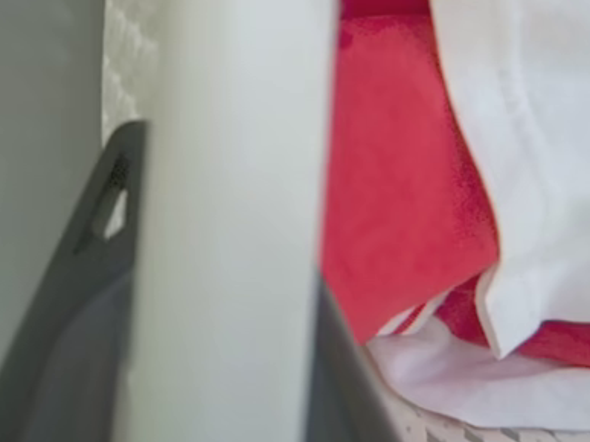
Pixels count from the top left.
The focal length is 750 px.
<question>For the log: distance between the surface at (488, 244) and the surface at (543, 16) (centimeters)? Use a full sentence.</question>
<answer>The real-world distance between the surface at (488, 244) and the surface at (543, 16) is approximately 5 cm.</answer>
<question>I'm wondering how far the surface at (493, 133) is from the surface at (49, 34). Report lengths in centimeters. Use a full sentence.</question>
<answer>In the real scene, the surface at (49, 34) and the surface at (493, 133) are separated by 11 cm, point to point.</answer>
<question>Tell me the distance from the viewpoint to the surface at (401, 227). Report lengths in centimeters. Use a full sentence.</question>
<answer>In camera coordinates, the surface at (401, 227) has a depth of 16 cm.</answer>
